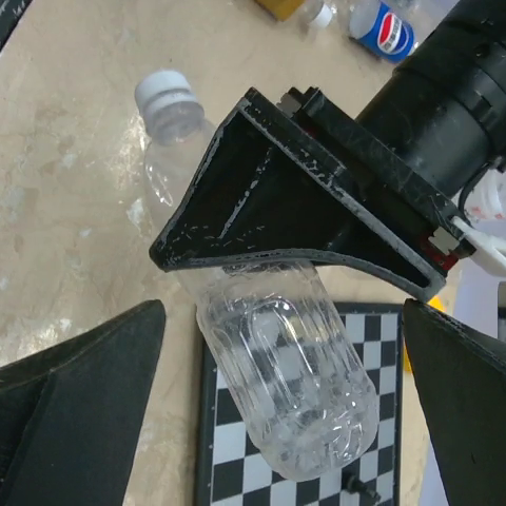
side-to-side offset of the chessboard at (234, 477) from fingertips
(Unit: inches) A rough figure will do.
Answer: left by 2 in
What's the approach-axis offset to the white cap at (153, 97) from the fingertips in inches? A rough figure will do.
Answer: 4 in
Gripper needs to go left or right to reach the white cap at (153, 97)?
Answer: left
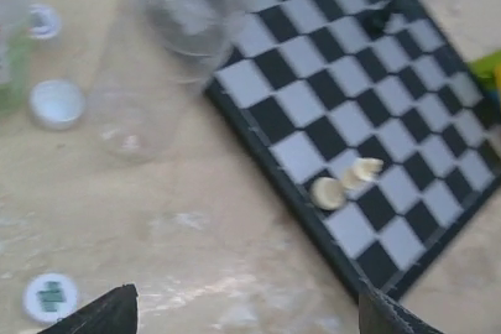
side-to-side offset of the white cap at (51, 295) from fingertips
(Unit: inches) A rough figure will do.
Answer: left by 5 in
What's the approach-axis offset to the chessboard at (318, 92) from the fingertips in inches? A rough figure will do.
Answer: 11 in
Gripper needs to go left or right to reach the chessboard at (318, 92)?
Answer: right
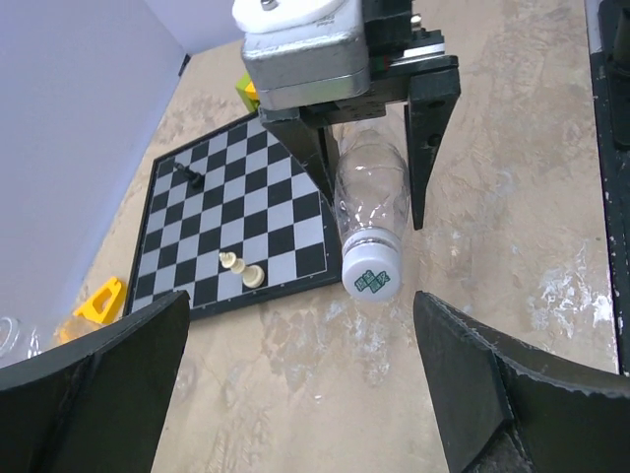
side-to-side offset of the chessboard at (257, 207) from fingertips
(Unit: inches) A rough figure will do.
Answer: left by 3 in
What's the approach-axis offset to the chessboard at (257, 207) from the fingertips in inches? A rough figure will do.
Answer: 11 in
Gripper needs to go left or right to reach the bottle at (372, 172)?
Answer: right
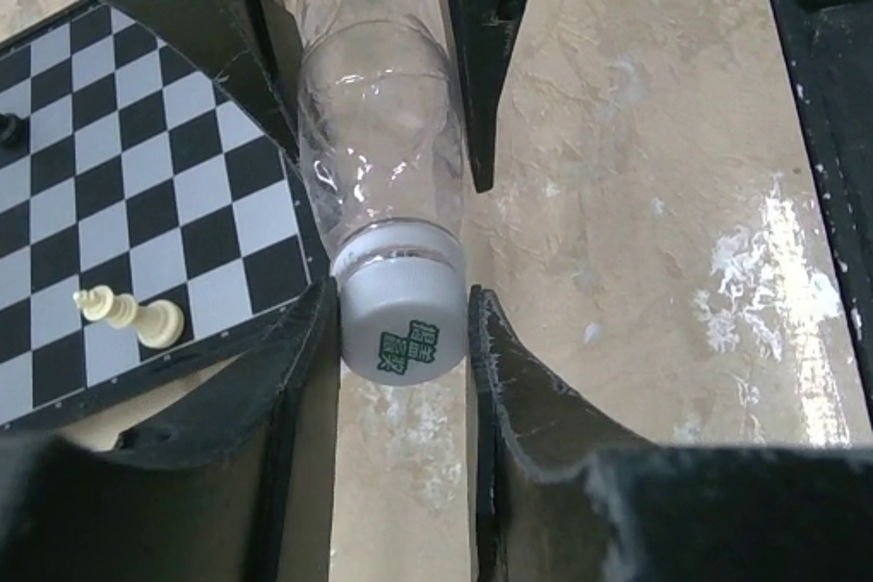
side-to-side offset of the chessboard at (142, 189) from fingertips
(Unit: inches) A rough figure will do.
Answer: left by 7 in
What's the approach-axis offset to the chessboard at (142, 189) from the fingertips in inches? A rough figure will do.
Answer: 8 in
